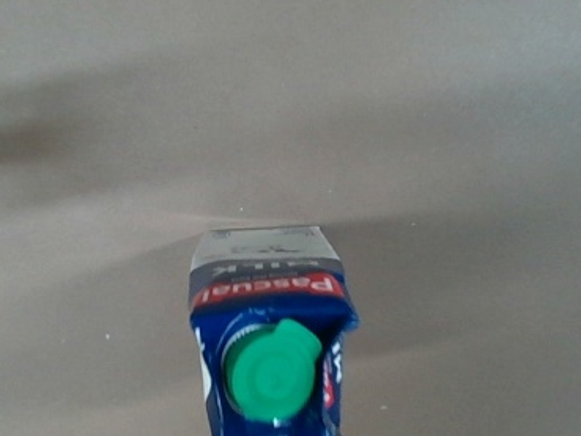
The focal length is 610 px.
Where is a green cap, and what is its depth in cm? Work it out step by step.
Position in the image: (270, 365)
Edge pixels: (228, 389), (317, 357)
Apparent size = sqrt((317 - 228)**2 + (389 - 357)**2) = 95 px
Physical size ~ 3.2 cm
Distance = focal length * physical size / apparent size = 610 * 3.2 / 95 = 20.5 cm
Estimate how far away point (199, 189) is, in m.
0.39
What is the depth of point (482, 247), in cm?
40.0
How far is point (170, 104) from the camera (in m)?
0.38
